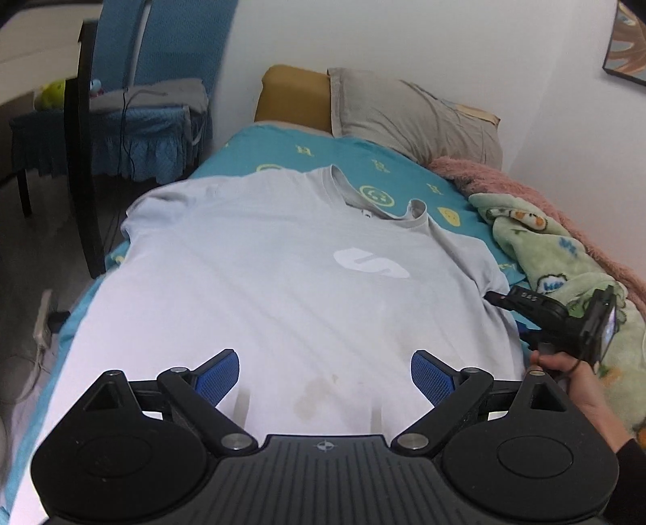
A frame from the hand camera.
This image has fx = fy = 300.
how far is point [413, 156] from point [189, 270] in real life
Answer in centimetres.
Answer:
82.5
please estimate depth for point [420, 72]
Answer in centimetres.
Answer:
90.0
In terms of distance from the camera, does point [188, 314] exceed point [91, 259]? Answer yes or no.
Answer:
no
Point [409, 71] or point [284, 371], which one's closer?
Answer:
point [284, 371]
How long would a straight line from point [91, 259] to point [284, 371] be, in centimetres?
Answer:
75.9
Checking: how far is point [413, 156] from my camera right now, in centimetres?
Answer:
87.9
